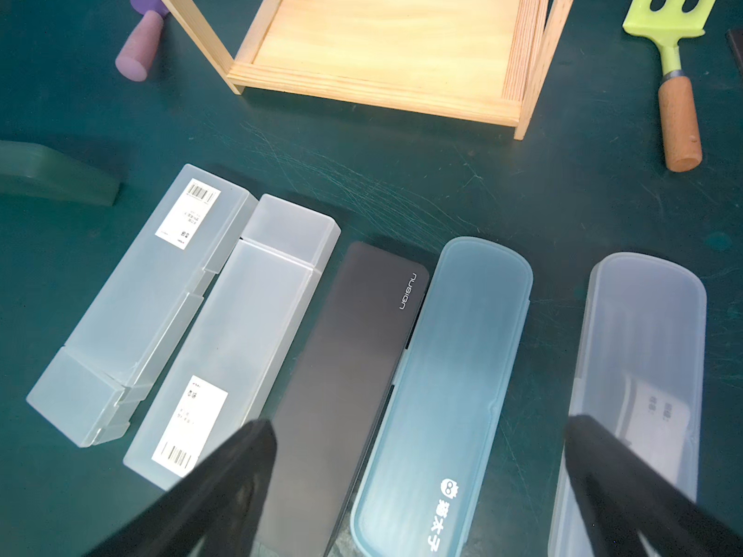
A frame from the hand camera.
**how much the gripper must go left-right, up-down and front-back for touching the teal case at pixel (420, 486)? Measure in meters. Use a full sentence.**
From the current fingertip position, the teal case is reached by moving 0.005m right, 0.130m down and 0.064m forward.

